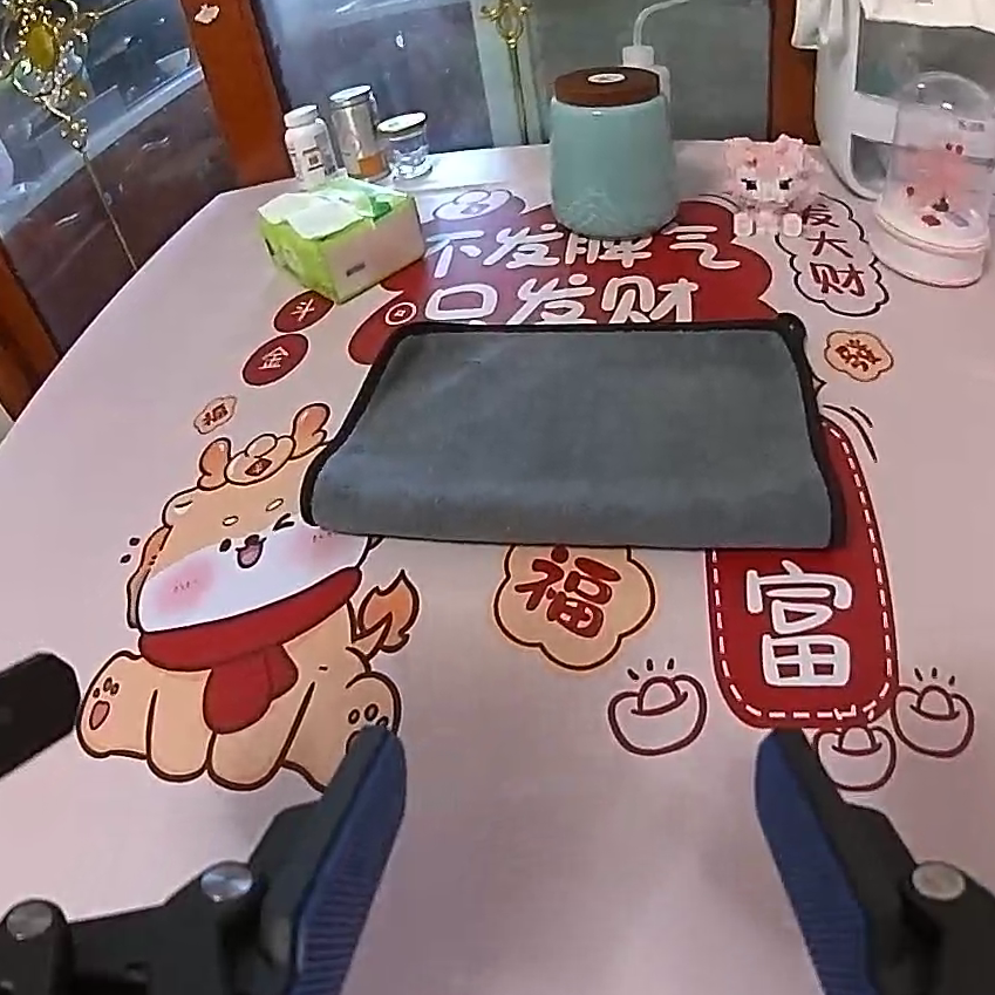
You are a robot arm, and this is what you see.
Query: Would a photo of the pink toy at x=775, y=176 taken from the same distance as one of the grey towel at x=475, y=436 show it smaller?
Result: yes
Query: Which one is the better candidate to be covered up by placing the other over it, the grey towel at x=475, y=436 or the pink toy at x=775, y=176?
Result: the pink toy
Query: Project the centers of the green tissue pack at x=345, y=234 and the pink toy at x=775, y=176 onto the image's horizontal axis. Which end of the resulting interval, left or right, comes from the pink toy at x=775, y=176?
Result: right
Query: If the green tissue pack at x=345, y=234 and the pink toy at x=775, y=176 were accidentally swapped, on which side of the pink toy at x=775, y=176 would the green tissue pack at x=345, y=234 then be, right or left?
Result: right
